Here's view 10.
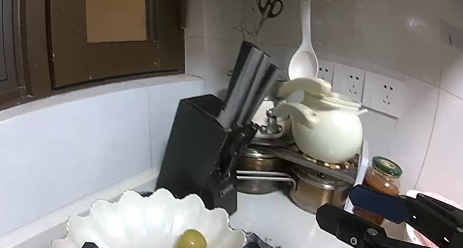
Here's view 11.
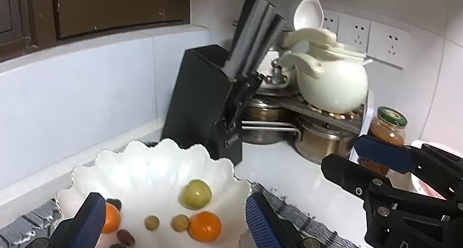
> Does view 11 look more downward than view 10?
yes
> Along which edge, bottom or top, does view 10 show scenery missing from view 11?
top
